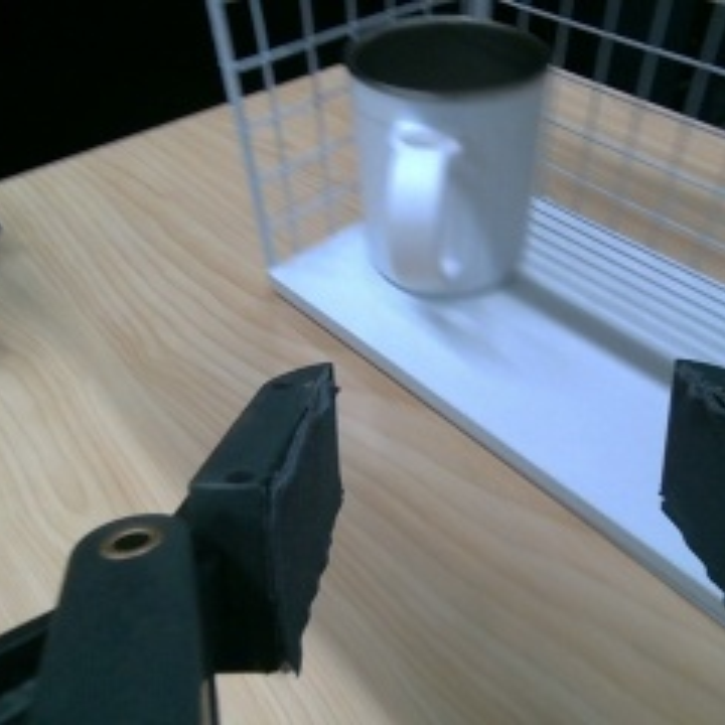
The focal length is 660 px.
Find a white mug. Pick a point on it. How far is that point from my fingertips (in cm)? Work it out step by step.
Where the fingertips would meet: pixel (500, 412), depth ≈ 11.2 cm
White mug: pixel (448, 70), depth ≈ 29.5 cm
Ahead = object depth - fingertip depth = 29.5 - 11.2 = 18.3 cm
Right of the fingertips ≈ -0.8 cm
Down from the fingertips ≈ -14.1 cm
Total distance = √(ahead² + right² + down²) = √(18.3² + (-0.8)² + (-14.1)²) = 23.1 cm
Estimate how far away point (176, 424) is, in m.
0.279
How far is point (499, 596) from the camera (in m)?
0.231
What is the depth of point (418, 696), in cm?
20.7
